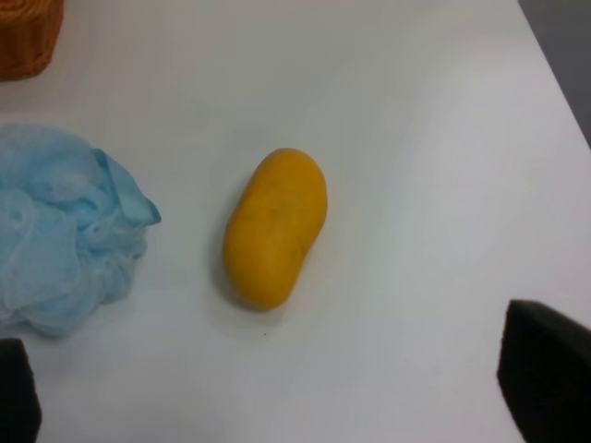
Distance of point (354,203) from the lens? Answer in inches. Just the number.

14.5

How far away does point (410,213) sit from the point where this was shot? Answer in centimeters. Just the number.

37.2

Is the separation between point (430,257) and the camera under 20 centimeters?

no

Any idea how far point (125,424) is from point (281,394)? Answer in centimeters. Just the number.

8.0

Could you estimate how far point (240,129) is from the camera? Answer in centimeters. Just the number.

37.4

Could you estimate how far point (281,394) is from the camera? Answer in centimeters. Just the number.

30.4

